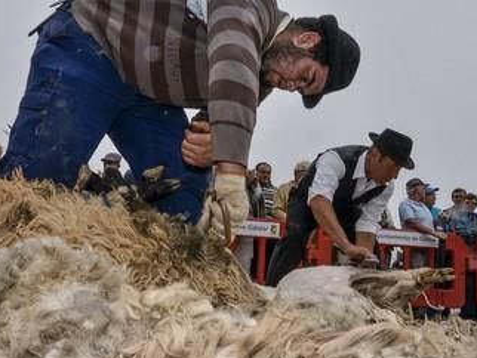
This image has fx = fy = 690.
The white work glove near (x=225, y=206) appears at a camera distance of 1.82 m.
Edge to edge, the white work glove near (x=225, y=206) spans 0.12 m.
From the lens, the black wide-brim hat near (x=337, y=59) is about 2.28 m away.
